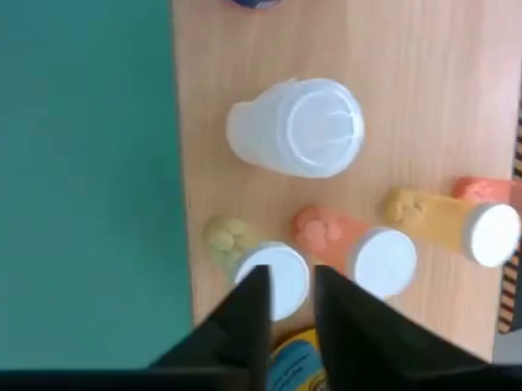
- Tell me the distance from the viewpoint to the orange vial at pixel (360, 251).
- Approximately 13.9 cm.
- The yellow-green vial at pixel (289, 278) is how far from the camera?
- Approximately 13.1 cm.
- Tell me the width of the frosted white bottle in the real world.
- The frosted white bottle: about 3.0 cm.
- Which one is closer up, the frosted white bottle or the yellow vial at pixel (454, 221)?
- The frosted white bottle, I think.
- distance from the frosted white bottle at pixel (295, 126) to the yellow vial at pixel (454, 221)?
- That's roughly 8.6 cm.
